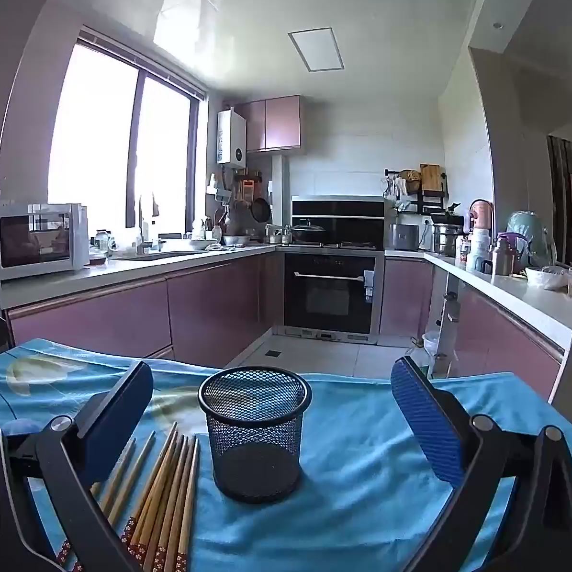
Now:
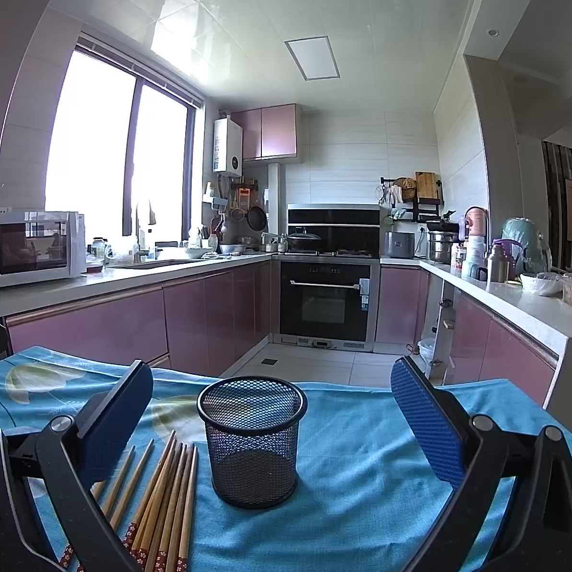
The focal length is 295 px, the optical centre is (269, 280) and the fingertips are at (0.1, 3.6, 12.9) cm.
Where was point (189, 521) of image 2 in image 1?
[190, 516]
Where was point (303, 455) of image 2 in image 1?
[307, 448]
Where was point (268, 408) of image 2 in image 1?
[271, 399]
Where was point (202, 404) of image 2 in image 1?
[203, 395]
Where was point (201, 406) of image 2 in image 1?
[202, 398]
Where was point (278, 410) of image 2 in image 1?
[282, 402]
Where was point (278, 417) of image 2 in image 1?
[282, 409]
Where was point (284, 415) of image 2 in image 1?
[287, 406]
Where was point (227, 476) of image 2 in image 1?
[229, 470]
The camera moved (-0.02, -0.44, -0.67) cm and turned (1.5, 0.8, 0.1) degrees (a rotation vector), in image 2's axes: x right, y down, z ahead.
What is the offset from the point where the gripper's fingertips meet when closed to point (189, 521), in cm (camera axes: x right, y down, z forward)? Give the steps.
In image 1: (190, 516)
Lens distortion: too large to triangulate
Depth ≈ 17.7 cm
Right of the camera ≈ -6.7 cm
Down from the camera ≈ 20.0 cm
Offset = (right, down, depth) - fingertips = (-6.7, 20.0, 17.7) - (0.1, 3.6, 12.9) = (-6.8, 16.4, 4.8) cm
Between the fingers? no
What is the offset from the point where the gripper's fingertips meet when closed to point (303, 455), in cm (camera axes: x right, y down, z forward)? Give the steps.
In image 1: (307, 448)
Lens distortion: too large to triangulate
Depth ≈ 27.2 cm
Right of the camera ≈ 3.6 cm
Down from the camera ≈ 18.5 cm
Offset = (right, down, depth) - fingertips = (3.6, 18.5, 27.2) - (0.1, 3.6, 12.9) = (3.5, 14.9, 14.3) cm
Between the fingers? no
